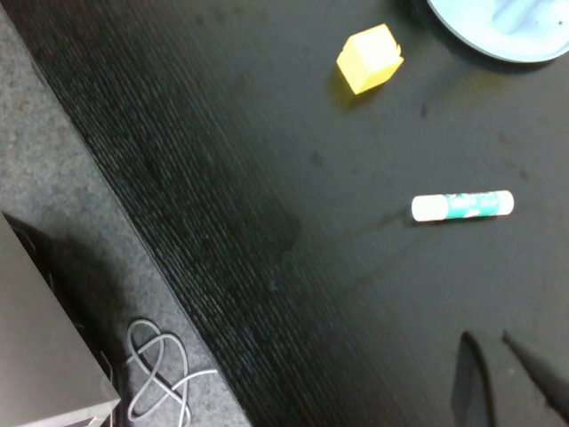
<question>which one closer to camera, pixel [502, 85] or pixel [336, 301]?</question>
<answer>Should be pixel [336, 301].</answer>
<question>Between pixel [96, 187] and the glue stick near [462, 205], what's closest to the camera?</question>
<answer>The glue stick near [462, 205] sits closer.</answer>
<question>For this photo, is pixel [436, 386] or pixel [437, 125] closer to the camera?</question>
<answer>Should be pixel [436, 386].</answer>
